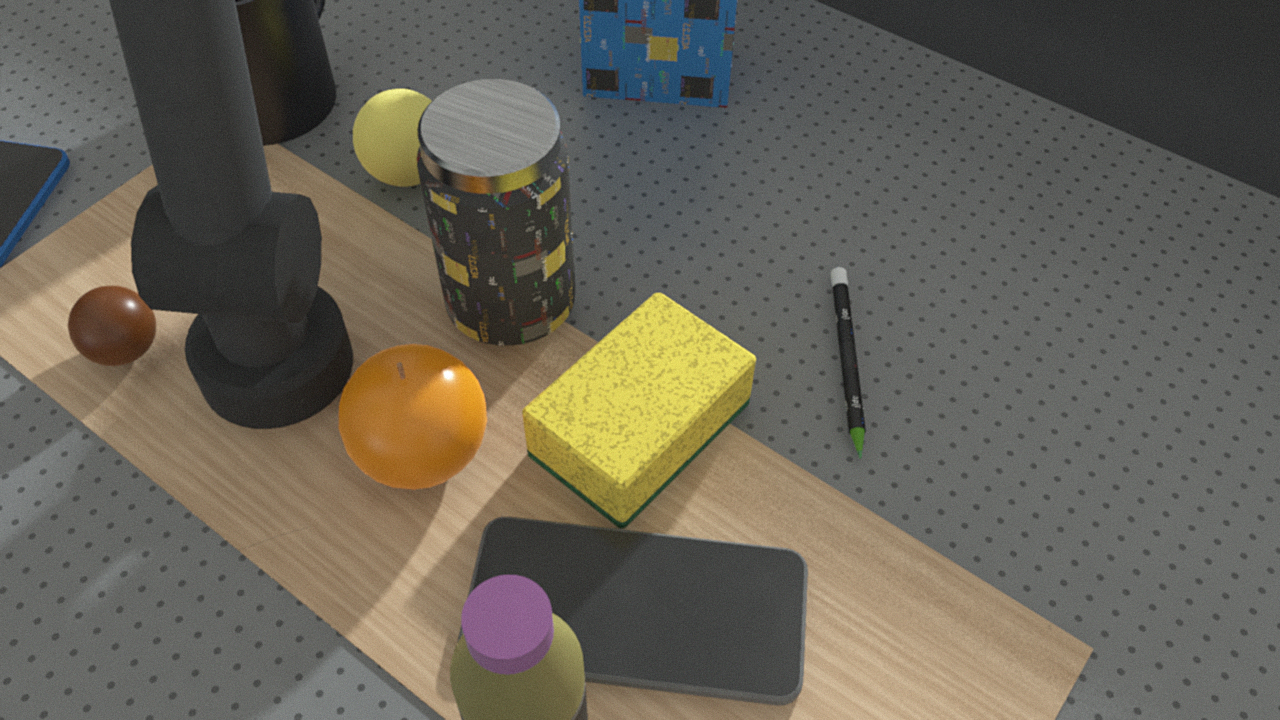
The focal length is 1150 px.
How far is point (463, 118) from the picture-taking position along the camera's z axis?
1.796ft

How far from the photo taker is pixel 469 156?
53.2 centimetres

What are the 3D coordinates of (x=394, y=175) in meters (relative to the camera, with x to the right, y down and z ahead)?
(-0.144, -0.108, 0.676)

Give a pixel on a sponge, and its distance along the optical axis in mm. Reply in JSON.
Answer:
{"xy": [638, 408], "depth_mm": 558}

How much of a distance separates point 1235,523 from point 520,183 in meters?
0.388

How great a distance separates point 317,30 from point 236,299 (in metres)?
0.253

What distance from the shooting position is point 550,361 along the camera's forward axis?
626 millimetres

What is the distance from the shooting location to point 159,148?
0.488 metres

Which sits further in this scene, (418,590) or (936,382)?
(936,382)

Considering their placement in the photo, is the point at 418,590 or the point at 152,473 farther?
the point at 152,473

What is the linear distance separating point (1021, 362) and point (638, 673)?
0.277m

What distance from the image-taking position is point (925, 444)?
0.598 metres

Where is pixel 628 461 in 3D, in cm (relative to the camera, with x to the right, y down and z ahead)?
(-0.5, 4.8, 54.0)

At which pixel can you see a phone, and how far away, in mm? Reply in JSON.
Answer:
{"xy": [664, 605], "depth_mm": 532}

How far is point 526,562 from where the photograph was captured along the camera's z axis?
0.545 meters

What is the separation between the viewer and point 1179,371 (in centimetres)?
62.7

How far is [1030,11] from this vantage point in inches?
32.59

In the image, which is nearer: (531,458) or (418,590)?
(418,590)

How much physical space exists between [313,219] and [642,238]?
203 mm
